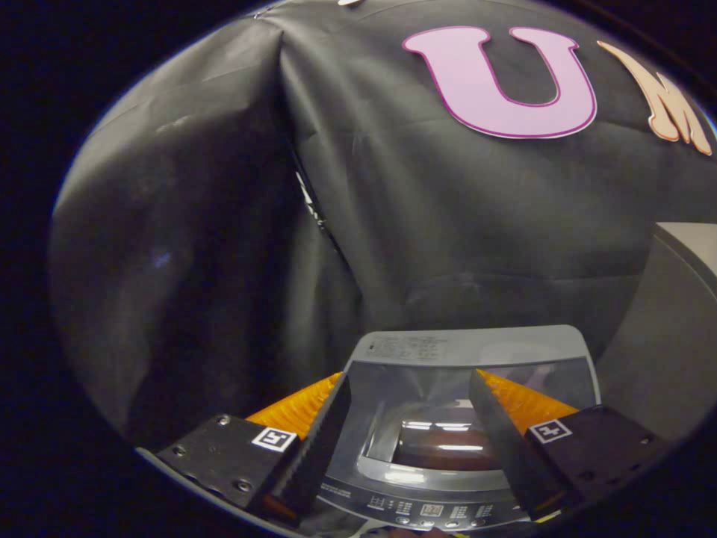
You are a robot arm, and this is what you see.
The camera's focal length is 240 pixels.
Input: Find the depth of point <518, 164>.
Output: Approximately 20.2cm
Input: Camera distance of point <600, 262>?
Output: Approximately 20.9cm
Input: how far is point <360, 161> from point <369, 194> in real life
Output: Approximately 5.3cm
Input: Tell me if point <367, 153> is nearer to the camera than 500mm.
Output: Yes
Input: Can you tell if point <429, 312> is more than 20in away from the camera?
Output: No
